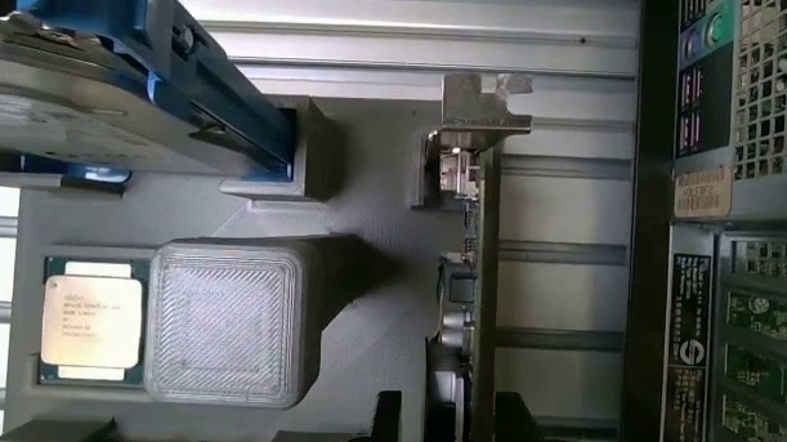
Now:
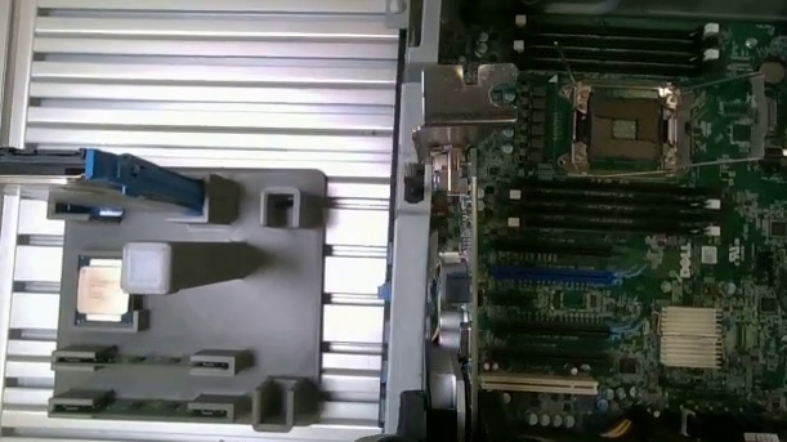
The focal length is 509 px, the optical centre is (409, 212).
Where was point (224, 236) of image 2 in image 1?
[318, 223]
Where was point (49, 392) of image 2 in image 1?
out of view
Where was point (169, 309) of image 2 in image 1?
hidden
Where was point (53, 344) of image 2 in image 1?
[0, 419]
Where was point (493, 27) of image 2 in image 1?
out of view
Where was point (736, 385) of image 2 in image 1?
out of view
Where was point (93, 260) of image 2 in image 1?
[71, 265]
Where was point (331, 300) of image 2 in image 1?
[512, 342]
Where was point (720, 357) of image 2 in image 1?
out of view
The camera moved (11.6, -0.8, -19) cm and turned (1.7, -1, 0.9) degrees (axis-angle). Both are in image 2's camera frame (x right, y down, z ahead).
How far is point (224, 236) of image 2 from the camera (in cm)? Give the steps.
Match in image 1: (318, 223)
Lens distortion: small
Without the rotation = (318, 223) rotated by (-1.7, 1, -0.9) degrees = (327, 239)
Disparity in x = 327 − 224 = 103 px
Pixels from centre = 327 − 409 = -82 px
Depth = (focal length × move right − pixels from centre × move ahead) ÷ disparity = (509 × 11.6 − (-82) × (-19)) ÷ 103 = (5904.4 − 1558) ÷ 103 = 4346.4 ÷ 103 = 42.2 cm
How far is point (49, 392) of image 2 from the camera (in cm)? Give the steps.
Match in image 1: out of view, so can't triangulate
Estimated depth ≈ 42.2 cm
